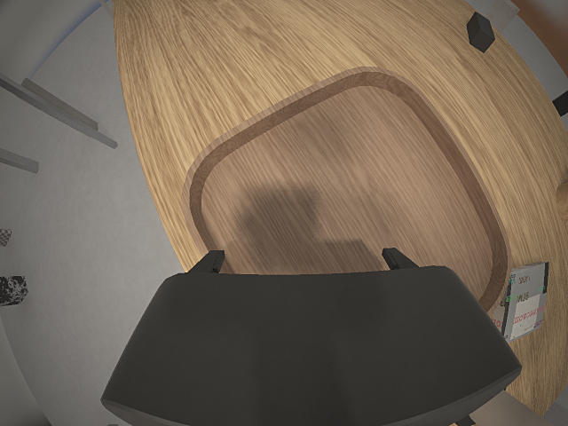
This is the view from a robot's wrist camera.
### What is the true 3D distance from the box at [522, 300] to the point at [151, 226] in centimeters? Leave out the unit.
140.5

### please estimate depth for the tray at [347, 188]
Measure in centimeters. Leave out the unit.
20.1

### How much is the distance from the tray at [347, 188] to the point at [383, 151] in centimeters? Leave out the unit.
5.4

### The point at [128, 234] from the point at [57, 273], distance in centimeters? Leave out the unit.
97.2

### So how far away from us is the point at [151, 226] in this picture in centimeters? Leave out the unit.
113.1

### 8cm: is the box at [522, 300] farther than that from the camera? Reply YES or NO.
YES

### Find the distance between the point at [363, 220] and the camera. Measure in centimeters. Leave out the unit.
19.6

